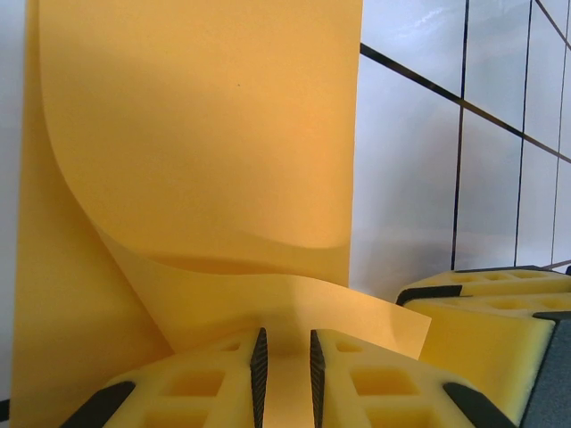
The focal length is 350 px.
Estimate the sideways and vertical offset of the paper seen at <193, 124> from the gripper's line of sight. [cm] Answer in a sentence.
Slide 2.4 centimeters to the left and 5.4 centimeters up.

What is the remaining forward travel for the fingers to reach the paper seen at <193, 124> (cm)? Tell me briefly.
1.9 centimeters along the approach axis.

